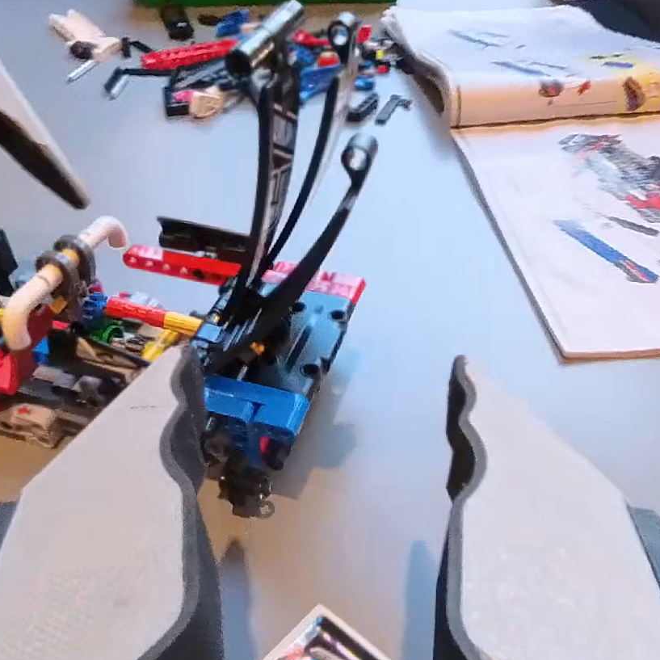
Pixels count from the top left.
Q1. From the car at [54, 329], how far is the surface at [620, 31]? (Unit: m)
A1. 0.619 metres

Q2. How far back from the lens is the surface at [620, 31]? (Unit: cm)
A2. 66.4 centimetres

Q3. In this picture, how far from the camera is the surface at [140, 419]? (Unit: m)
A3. 0.108 metres

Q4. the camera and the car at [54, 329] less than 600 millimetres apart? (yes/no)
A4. yes

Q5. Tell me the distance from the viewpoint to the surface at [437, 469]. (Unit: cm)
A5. 25.1 centimetres

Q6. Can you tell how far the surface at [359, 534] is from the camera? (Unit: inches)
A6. 9.0 inches

